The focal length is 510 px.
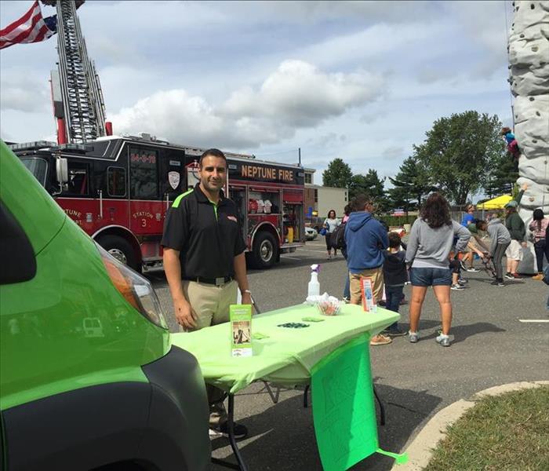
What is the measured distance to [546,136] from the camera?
1277 cm

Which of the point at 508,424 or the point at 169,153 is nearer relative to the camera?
the point at 508,424

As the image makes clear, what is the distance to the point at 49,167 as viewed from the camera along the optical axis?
928cm

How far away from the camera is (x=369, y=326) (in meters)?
3.26

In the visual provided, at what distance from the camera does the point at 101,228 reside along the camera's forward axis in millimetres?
10023

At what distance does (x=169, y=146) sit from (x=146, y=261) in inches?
104

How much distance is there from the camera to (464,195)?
72875mm

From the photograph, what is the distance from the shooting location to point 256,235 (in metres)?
13.7

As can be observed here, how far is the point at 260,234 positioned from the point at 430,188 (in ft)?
221

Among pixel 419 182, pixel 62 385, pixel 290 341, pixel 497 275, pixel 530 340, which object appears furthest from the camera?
pixel 419 182

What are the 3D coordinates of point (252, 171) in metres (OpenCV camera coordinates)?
(-0.59, -1.69, 13.47)

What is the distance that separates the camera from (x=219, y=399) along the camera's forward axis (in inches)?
130

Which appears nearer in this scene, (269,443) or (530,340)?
(269,443)

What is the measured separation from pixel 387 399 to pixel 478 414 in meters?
0.84

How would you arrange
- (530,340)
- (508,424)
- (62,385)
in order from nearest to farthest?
(62,385), (508,424), (530,340)

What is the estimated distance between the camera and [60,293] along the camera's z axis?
1432mm

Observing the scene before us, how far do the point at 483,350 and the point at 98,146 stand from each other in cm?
829

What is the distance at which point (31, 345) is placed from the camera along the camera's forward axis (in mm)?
1325

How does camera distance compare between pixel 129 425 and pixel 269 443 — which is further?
pixel 269 443

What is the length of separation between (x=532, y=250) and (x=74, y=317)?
12775 millimetres

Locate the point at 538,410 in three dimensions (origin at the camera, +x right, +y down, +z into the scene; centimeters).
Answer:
(184, 122, 355)

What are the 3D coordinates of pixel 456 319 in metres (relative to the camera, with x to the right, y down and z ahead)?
(2.58, 1.20, 7.26)

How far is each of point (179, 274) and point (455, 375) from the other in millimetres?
2932
